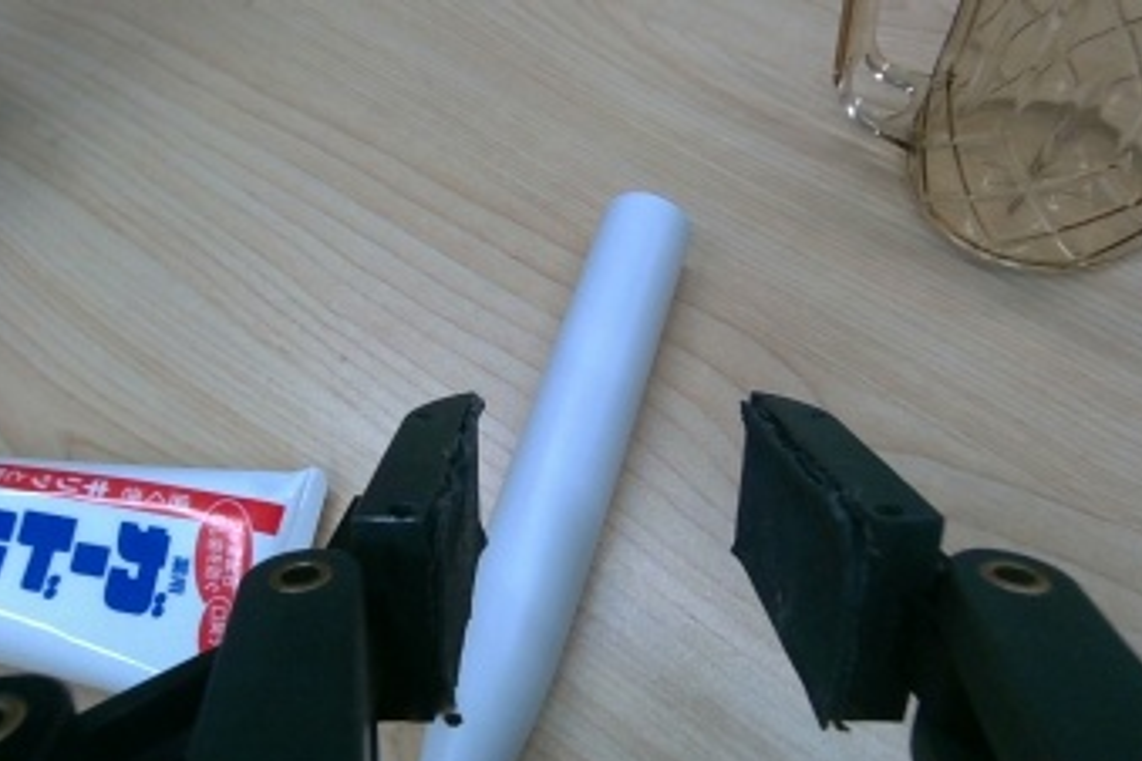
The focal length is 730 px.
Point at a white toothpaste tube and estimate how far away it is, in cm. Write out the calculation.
Pixel: (55, 567)
Edge pixels: (72, 680), (82, 465)
Size in the image = sqrt((82 - 72)**2 + (680 - 465)**2) = 215 px
Real size ~ 4.9 cm
Depth = focal length * real size / size in the image = 730 * 4.9 / 215 = 16.6 cm
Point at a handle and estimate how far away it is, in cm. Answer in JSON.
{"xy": [887, 109], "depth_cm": 23.0}
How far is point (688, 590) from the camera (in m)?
0.169
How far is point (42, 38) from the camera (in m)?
0.299
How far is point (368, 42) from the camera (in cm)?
27.5
